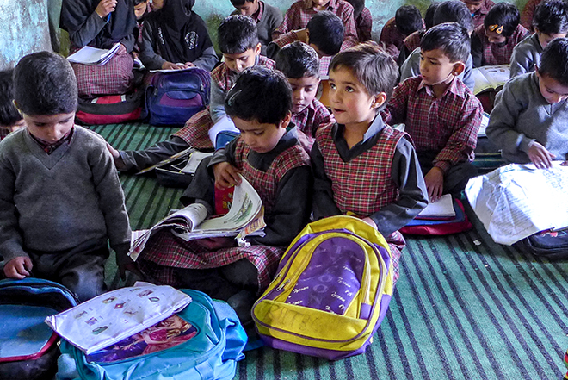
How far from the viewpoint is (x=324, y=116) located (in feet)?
10.1

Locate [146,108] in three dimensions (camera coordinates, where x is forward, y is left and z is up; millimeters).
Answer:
(4704, 859, 519)

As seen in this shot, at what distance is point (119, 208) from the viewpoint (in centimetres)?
241

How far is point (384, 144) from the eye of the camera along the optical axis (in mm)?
2403

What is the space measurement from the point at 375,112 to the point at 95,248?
1039 mm

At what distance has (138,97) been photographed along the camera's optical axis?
15.7ft

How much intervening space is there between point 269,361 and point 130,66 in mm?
3022

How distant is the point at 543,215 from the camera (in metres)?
2.71

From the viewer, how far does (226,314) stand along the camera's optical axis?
2.15 meters

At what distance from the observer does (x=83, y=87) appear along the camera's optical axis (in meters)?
4.59

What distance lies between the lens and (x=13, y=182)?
236cm

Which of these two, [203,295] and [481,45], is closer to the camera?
[203,295]

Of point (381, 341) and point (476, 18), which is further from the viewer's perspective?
point (476, 18)

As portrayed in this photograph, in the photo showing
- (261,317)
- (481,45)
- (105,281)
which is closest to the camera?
(261,317)

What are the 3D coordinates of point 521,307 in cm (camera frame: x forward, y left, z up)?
(240, -81, -40)

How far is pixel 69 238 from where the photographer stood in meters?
2.42

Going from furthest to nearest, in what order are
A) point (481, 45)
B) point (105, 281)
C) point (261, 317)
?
1. point (481, 45)
2. point (105, 281)
3. point (261, 317)

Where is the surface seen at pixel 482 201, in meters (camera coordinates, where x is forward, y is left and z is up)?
(2.83, -0.79, -0.05)

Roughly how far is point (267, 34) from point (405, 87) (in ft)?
7.76

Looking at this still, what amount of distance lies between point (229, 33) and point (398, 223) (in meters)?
1.51

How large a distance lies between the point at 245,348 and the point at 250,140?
68 cm

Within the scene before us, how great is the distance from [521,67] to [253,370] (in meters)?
2.55

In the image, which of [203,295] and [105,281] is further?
[105,281]
